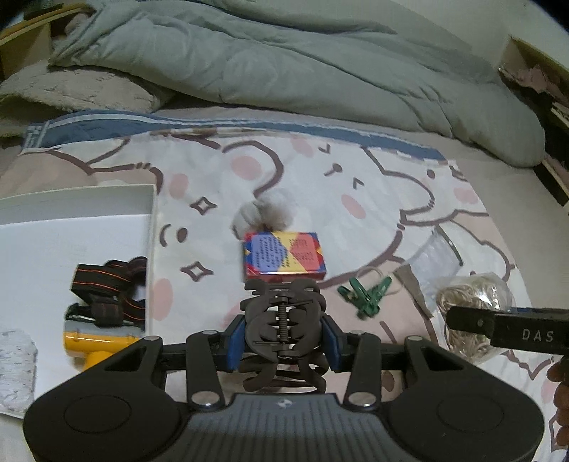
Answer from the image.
i need the depth for the point at 214,154
Answer: 385 mm
i need the depth for the point at 75,333
Answer: 161 mm
i need the depth for the point at 285,241
Answer: 317 mm
i need the depth for the point at 221,258
Answer: 307 mm
i need the depth for the point at 336,37
Answer: 616 mm
i need the depth for the point at 368,141
Answer: 492 mm
